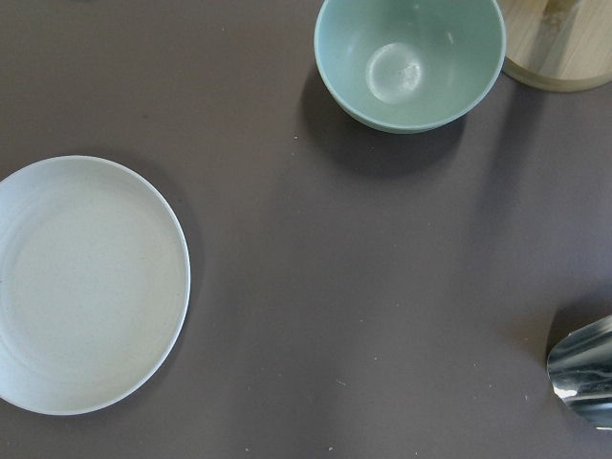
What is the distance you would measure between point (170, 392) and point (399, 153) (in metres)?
0.27

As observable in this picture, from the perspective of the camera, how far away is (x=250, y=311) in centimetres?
35.5

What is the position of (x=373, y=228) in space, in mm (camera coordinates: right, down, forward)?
(53, 0, 356)

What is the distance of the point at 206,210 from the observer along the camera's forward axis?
1.208ft

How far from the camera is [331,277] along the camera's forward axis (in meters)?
0.35

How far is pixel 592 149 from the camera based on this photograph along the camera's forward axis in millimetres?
352

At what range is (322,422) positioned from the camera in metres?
0.34

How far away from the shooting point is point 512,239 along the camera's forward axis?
348mm

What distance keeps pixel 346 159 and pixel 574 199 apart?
182 mm

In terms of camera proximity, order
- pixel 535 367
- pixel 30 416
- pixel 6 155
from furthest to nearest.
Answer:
pixel 6 155 > pixel 30 416 > pixel 535 367

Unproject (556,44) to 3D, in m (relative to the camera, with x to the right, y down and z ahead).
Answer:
(0.201, -0.148, 0.355)

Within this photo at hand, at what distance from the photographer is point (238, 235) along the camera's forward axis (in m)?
0.36

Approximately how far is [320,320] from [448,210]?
0.14 m

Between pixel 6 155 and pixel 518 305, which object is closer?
pixel 518 305

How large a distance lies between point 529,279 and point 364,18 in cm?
24.3

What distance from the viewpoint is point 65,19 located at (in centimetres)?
39.8

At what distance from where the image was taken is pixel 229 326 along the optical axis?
1.165 ft

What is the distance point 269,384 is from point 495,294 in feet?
0.62

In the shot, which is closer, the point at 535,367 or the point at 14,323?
the point at 535,367

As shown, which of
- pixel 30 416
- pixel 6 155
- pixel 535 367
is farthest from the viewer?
pixel 6 155

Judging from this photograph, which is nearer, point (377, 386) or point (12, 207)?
point (377, 386)

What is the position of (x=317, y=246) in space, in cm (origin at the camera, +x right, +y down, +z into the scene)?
(0.9, 1.5, 35.8)

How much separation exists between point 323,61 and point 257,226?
0.14m
